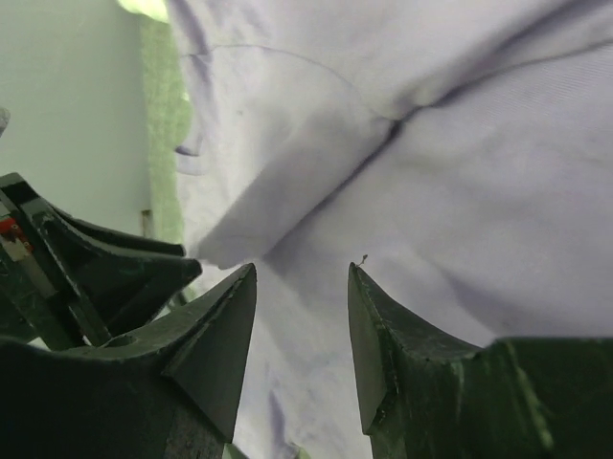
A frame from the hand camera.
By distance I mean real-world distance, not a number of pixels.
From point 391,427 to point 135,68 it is 587 millimetres.
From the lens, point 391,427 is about 69 millimetres away.
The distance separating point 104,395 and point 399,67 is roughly 141 millimetres.
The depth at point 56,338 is 194 millimetres.
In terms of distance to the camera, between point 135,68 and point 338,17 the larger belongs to point 135,68.
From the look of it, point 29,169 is 523 millimetres from the camera.
